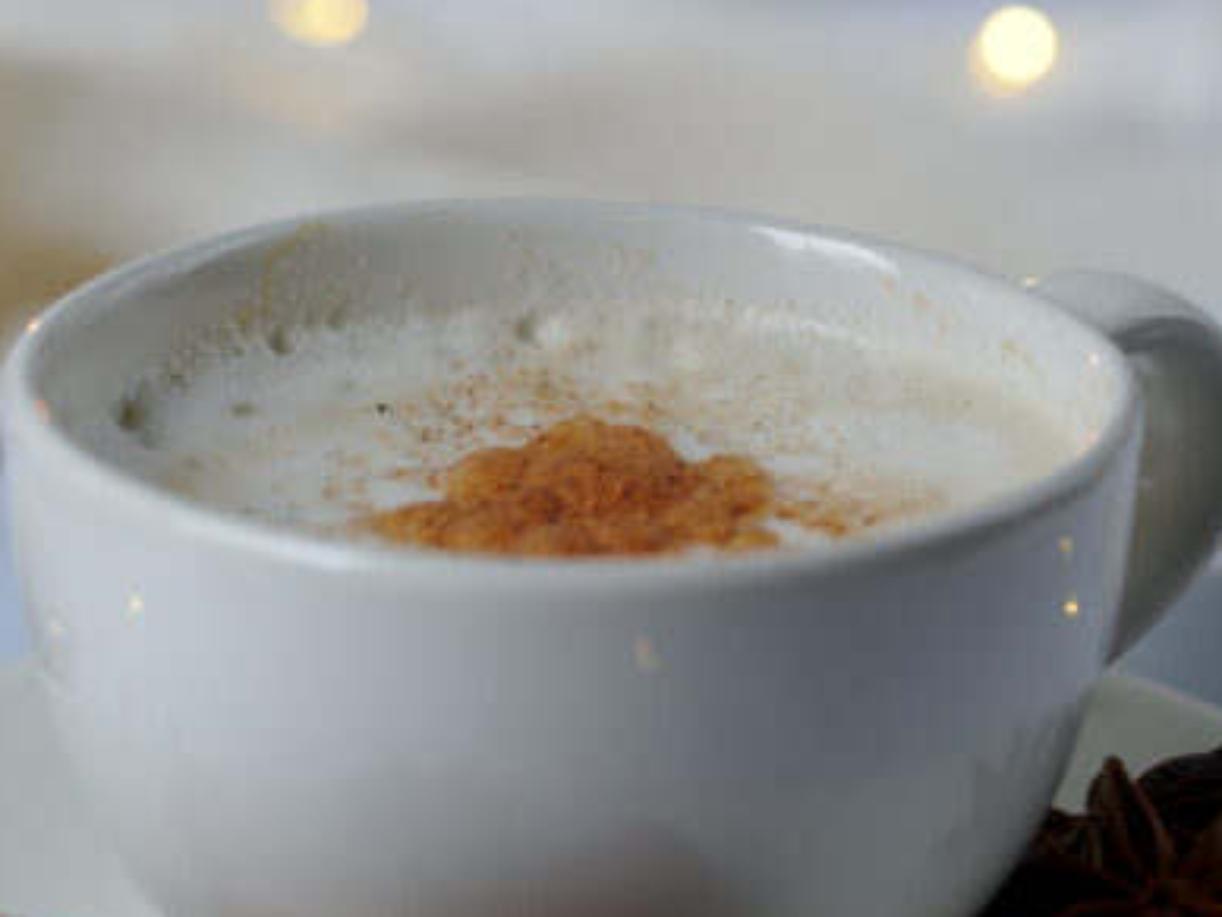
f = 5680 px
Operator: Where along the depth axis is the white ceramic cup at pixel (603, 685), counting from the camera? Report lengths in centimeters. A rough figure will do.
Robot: 47 cm
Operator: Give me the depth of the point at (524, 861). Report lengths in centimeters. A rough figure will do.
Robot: 48 cm
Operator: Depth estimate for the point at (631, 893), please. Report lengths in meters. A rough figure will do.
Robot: 0.49 m
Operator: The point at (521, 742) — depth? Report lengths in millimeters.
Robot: 475 mm
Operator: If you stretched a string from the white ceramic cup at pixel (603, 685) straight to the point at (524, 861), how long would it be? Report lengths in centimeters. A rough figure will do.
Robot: 2 cm
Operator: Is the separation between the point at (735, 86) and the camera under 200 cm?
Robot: yes
